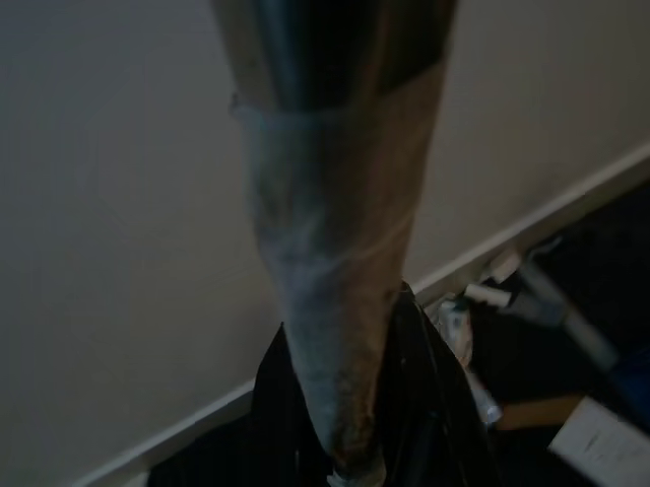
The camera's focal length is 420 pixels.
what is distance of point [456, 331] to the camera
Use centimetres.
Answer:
About 69.4 cm.
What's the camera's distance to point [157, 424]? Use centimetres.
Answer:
About 71.0 cm.
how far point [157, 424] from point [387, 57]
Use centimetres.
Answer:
About 80.1 cm.
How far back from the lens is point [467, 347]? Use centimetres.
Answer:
About 67.8 cm.
